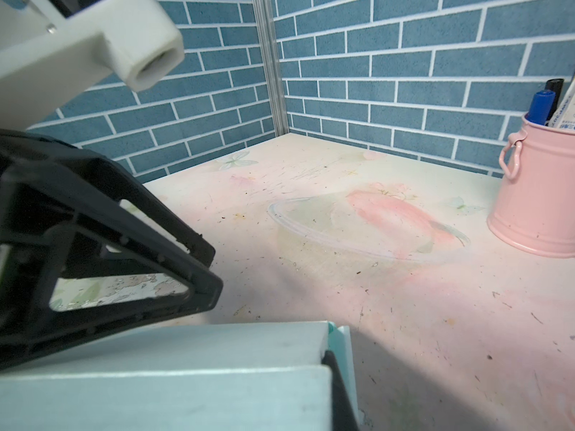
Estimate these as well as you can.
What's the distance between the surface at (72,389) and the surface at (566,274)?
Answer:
352 mm
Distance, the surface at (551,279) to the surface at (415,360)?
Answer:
165 mm
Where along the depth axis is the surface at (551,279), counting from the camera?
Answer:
201 mm
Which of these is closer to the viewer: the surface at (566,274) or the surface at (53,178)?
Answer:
the surface at (53,178)
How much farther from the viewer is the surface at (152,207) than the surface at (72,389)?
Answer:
84 mm
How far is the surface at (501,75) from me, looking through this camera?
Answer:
327 mm
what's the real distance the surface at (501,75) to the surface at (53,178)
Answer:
488 mm
